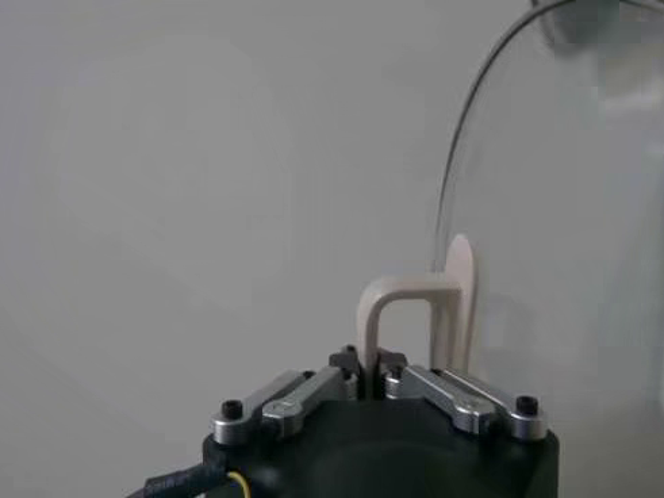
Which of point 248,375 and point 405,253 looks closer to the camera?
point 405,253

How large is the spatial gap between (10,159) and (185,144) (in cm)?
27.2

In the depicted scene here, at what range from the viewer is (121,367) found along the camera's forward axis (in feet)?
2.206

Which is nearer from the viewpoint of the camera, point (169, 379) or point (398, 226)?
point (398, 226)

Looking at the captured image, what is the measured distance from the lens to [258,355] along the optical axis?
0.635 m

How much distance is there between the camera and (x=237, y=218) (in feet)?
2.023

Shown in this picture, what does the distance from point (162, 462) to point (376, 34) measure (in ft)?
2.253

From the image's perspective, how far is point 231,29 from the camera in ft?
1.912

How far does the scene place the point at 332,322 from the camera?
0.614 metres

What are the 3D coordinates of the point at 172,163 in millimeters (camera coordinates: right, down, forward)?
(-223, -120, 625)

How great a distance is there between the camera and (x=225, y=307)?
634 mm

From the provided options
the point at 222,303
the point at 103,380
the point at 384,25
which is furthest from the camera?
the point at 103,380

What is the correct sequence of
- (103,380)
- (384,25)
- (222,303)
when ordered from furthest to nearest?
(103,380) → (222,303) → (384,25)

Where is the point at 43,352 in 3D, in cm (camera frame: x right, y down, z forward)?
(-44.5, 16.0, 68.9)

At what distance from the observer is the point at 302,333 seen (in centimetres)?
62.2

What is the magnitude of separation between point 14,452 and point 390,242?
695 mm

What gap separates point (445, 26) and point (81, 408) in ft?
2.482

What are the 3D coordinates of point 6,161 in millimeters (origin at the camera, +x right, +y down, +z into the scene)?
(-478, -128, 657)

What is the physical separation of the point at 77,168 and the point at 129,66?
163 mm

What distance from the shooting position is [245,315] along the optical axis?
2.068 feet

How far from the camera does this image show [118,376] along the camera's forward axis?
675 mm

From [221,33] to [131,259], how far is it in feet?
1.107
